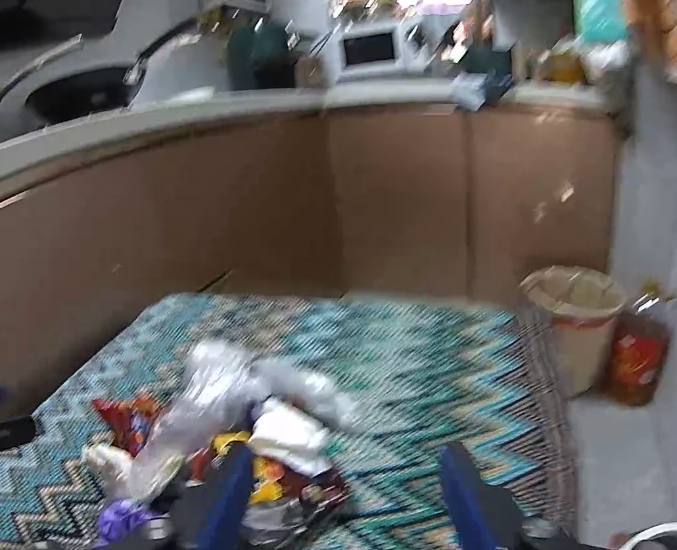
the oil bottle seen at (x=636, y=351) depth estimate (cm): 81.6
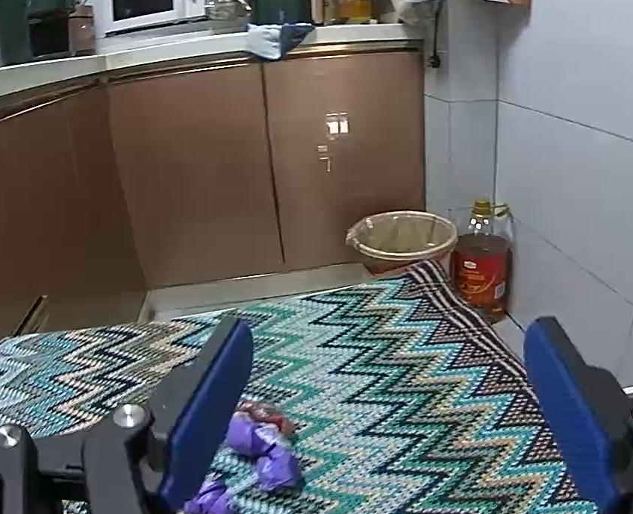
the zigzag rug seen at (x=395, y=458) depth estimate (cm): 34.0
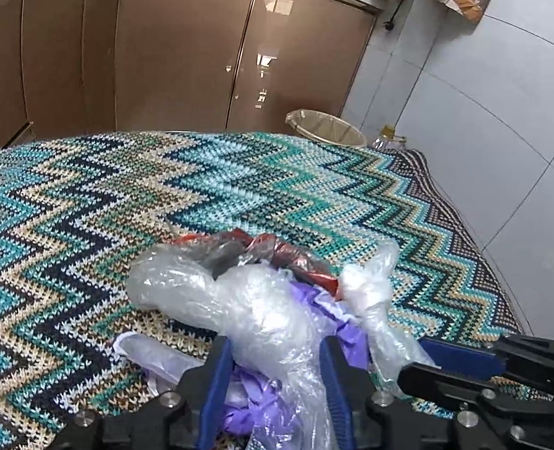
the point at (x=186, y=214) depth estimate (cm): 21.4
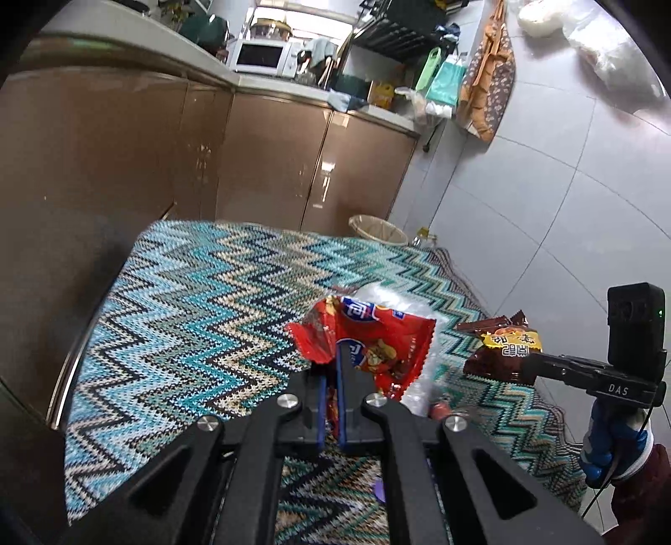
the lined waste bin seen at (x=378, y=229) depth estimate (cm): 125.1
